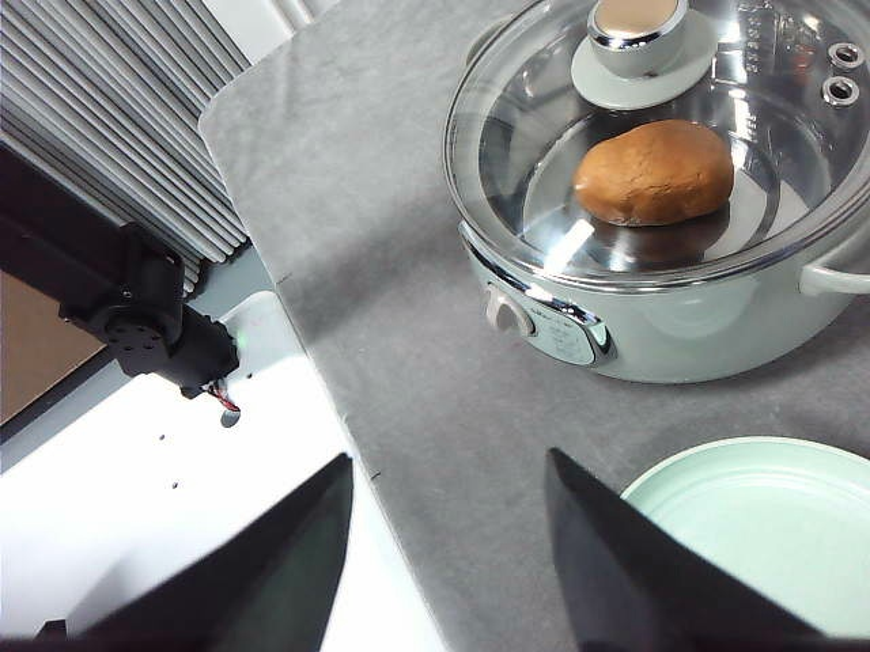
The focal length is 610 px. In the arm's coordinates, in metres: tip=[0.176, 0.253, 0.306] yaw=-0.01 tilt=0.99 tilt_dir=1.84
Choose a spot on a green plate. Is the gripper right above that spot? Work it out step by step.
Green plate: at (771, 508)
Where the gripper would land: (640, 628)
Offset right in the image ≈ 0.080 m
Offset up in the image ≈ 0.057 m
Image right, in the arm's axes = (cos(yaw), sin(yaw)) = (cos(-0.01), sin(-0.01)) = (1.000, -0.010)
Image up, in the arm's axes = (-sin(yaw), cos(yaw)) = (0.010, 1.000)
Move = offset right · image right + offset up · image up = 0.080 · (1.000, -0.010) + 0.057 · (0.010, 1.000) = (0.081, 0.056) m
Goal = tip + move = (0.176, 0.253) + (0.081, 0.056) = (0.257, 0.309) m
Distance to move = √(0.081² + 0.056²) = 0.098 m
Lined up (within 0.02 m)? 0.098 ≥ 0.02, so no
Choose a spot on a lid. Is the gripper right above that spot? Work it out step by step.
Lid: at (521, 125)
Where the gripper would land: (640, 628)
Offset right in the image ≈ -0.017 m
Offset up in the image ≈ 0.306 m
Image right, in the arm's axes = (cos(yaw), sin(yaw)) = (cos(-0.01), sin(-0.01)) = (1.000, -0.010)
Image up, in the arm's axes = (-sin(yaw), cos(yaw)) = (0.010, 1.000)
Move = offset right · image right + offset up · image up = -0.017 · (1.000, -0.010) + 0.306 · (0.010, 1.000) = (-0.014, 0.306) m
Goal = tip + move = (0.176, 0.253) + (-0.014, 0.306) = (0.162, 0.559) m
Distance to move = √((-0.014)² + 0.306²) = 0.306 m
Lined up (within 0.02 m)? 0.306 ≥ 0.02, so no
